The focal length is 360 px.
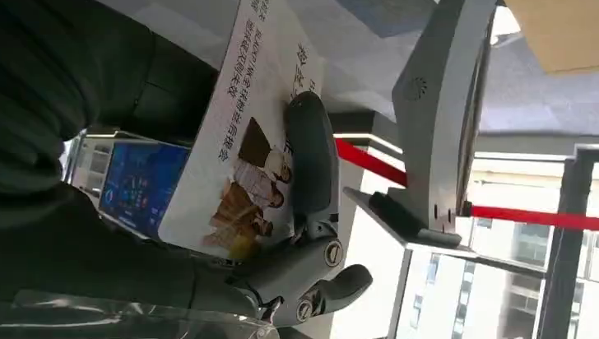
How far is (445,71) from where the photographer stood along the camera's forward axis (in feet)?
3.862

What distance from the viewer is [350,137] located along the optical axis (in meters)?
3.198

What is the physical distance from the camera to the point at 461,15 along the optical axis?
1198 mm

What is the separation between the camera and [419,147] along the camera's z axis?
1.170 meters

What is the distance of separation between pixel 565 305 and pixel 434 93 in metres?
2.481

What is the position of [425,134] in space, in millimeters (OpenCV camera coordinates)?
(415, -115, 1161)

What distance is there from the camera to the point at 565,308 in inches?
101.83

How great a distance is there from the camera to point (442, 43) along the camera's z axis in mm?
1203

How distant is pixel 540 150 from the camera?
278.8 cm

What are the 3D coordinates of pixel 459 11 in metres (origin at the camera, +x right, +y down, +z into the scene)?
(0.541, -0.535, 1.197)

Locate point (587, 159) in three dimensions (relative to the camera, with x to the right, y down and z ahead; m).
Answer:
(2.279, -0.082, 2.730)

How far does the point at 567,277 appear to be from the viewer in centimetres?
262.0

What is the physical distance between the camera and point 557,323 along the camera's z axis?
2.595 m
